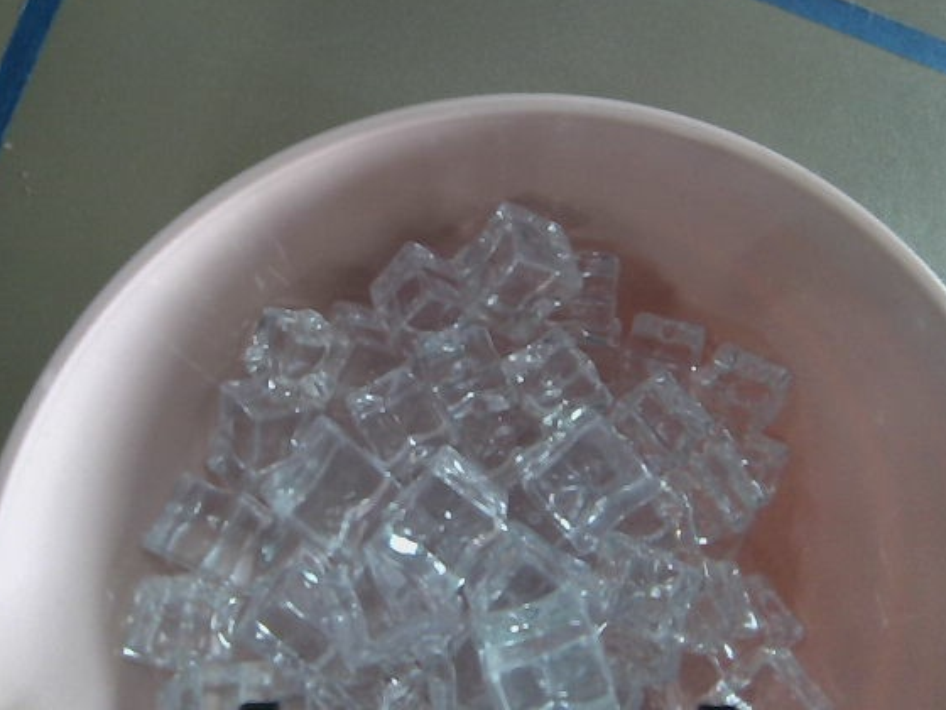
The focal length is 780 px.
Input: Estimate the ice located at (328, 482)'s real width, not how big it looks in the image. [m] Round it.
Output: 0.02 metres
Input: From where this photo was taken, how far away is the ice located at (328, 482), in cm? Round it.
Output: 19 centimetres
